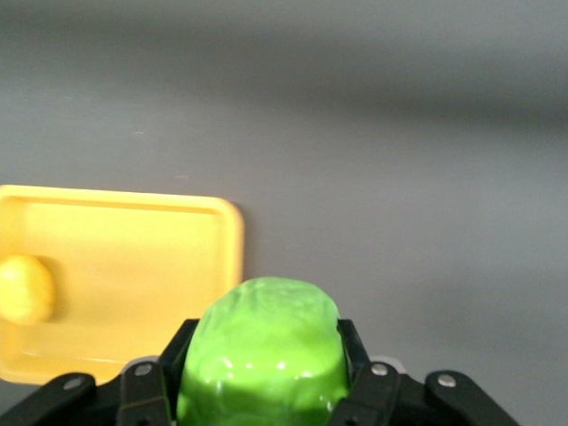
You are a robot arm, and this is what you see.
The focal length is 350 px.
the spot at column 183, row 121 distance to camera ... 45.0 centimetres
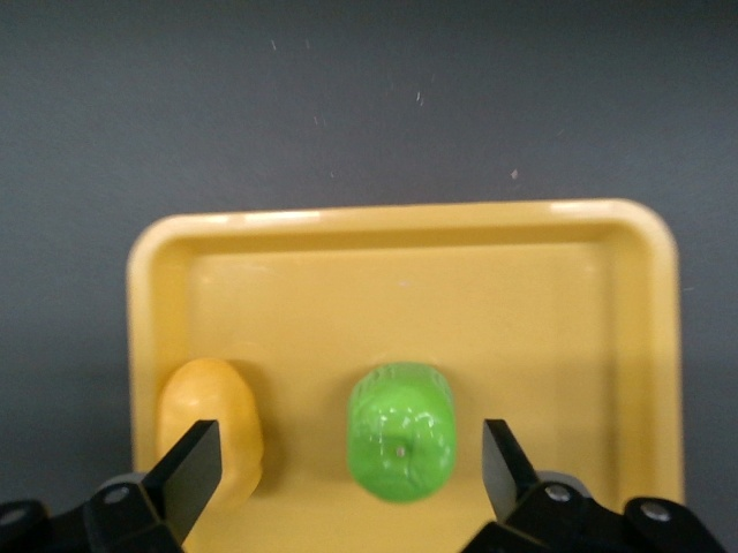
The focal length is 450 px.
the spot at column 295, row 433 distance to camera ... 29.0 centimetres
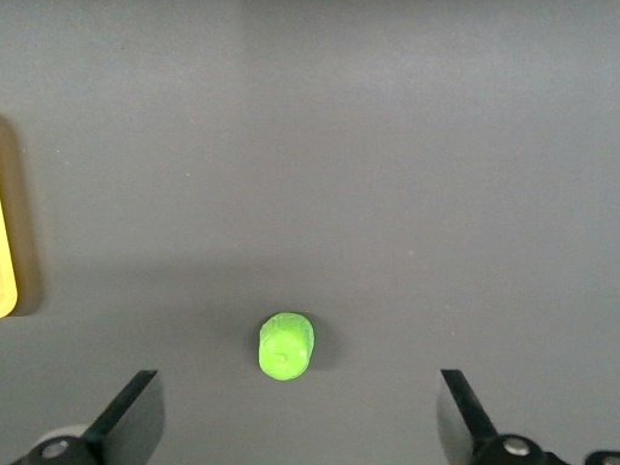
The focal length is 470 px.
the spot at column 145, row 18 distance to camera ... 53.6 centimetres
